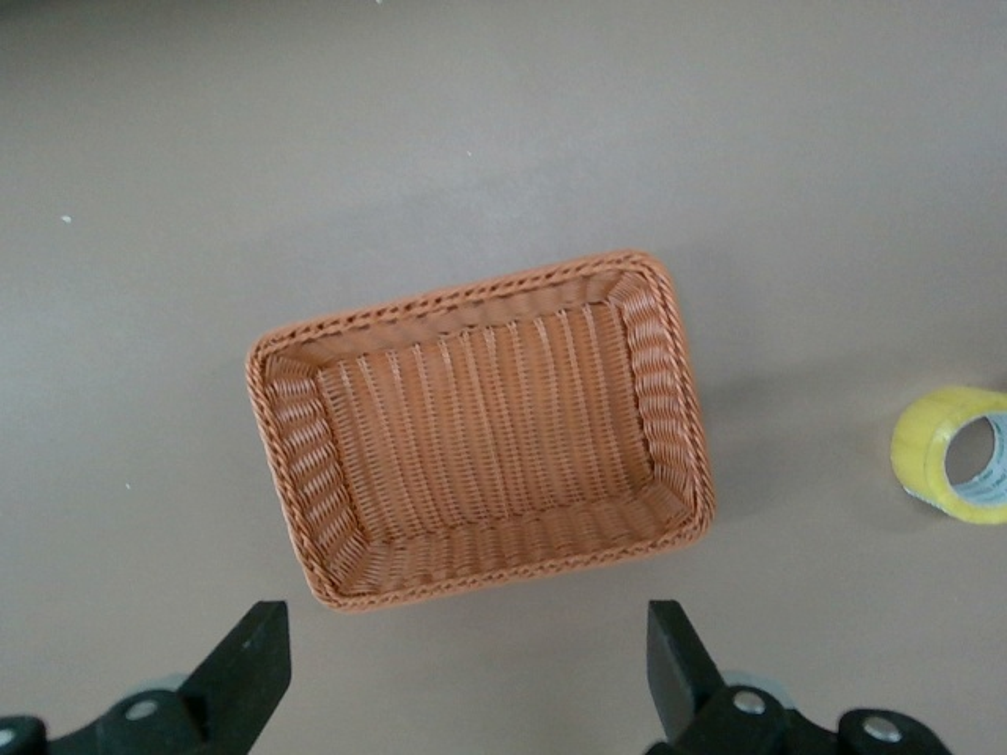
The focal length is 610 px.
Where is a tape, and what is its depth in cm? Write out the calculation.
Location: (929, 425)
Opposite edges: (948, 387), (948, 513)
Apparent span = 513 - 387 = 126 px
Actual span ≈ 10.7 cm
Depth = focal length * actual span / apparent span = 610 * 10.7 / 126 = 51.8 cm
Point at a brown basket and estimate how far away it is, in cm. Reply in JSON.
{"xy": [494, 431], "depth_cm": 54.1}
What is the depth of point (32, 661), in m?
0.590
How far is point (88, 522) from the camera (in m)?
0.569
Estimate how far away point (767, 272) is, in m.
0.524
